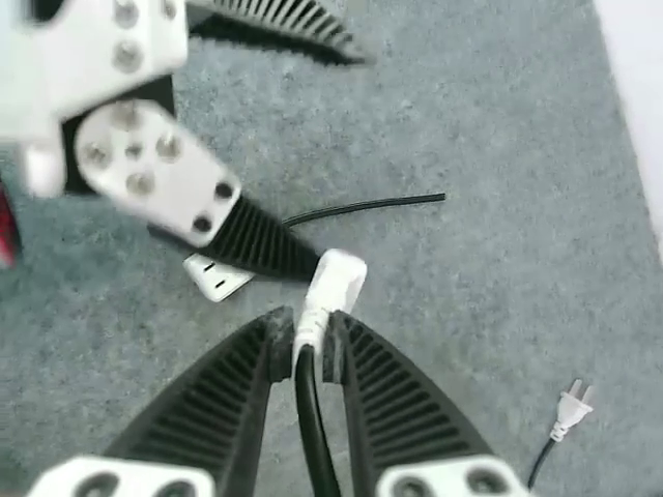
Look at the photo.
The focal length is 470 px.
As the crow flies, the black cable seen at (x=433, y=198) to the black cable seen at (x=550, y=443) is 22.4 cm.
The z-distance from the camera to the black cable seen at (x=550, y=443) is 37.9 cm.
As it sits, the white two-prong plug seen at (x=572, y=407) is 1.9 cm tall.
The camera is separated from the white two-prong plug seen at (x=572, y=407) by 37.5 cm.
